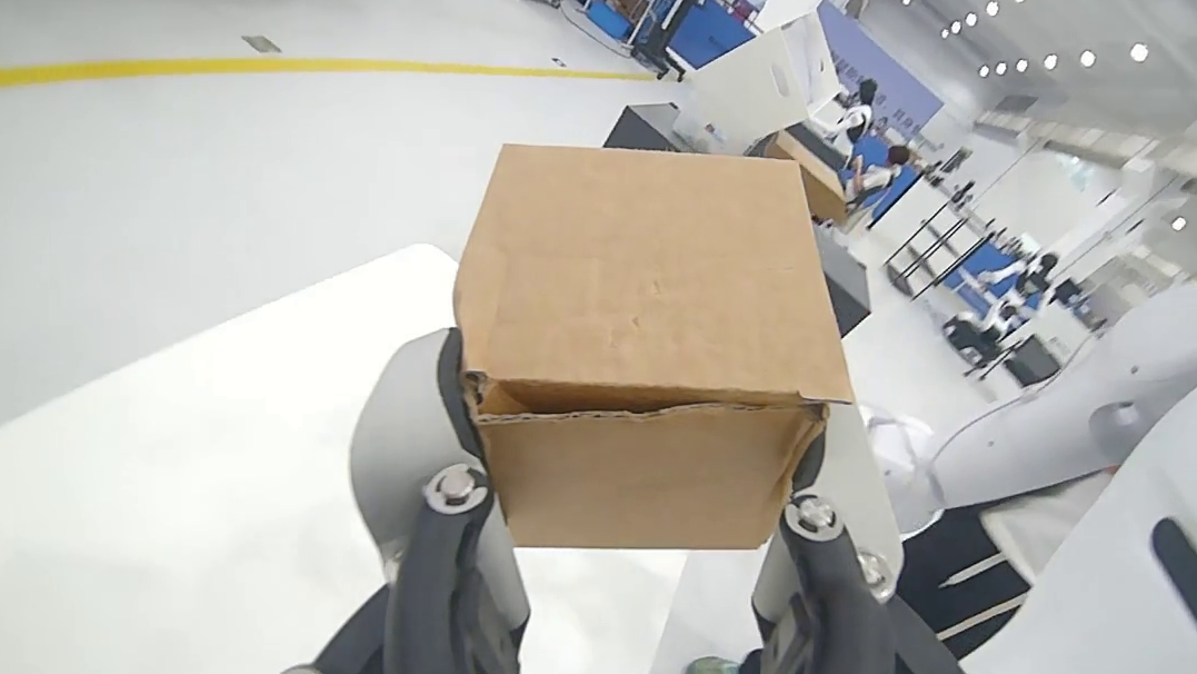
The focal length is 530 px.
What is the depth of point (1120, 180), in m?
6.47
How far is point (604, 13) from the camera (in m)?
6.54
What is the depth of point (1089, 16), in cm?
625.9
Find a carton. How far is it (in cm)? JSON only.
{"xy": [645, 305], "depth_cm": 10.5}
